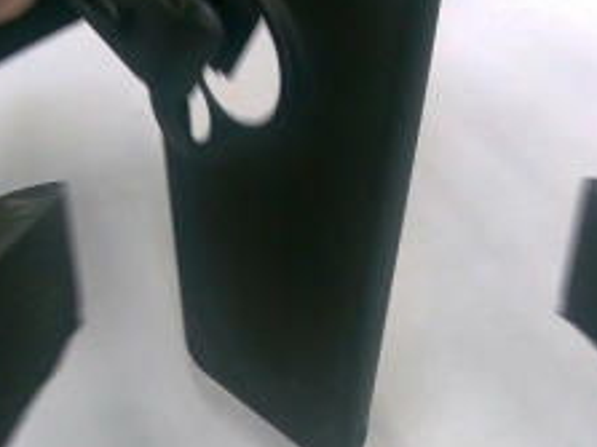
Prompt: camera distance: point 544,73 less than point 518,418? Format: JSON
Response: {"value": false}

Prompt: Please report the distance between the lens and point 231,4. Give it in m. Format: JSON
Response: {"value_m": 0.14}

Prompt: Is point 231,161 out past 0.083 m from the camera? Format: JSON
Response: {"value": true}

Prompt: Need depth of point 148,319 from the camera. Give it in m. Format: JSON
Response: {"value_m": 0.28}

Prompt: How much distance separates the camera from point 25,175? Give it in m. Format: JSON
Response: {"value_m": 0.38}

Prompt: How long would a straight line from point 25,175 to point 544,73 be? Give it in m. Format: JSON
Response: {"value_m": 0.32}

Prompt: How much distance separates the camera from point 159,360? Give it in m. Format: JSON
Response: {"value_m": 0.27}

